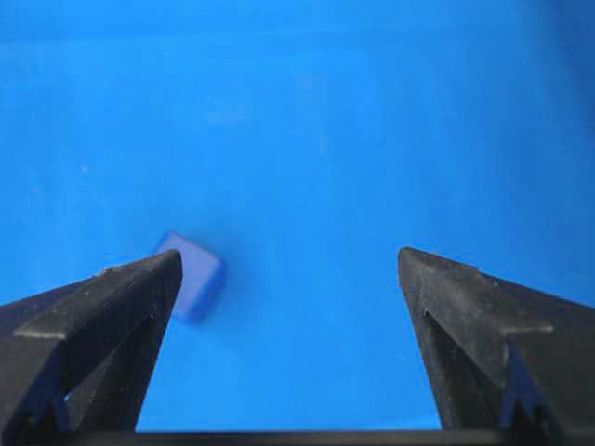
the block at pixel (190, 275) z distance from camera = 35.3 centimeters
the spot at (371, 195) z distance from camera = 41.1 centimeters
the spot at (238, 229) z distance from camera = 39.6 centimeters
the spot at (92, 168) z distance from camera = 39.4 centimeters
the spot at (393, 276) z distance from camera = 40.0 centimeters
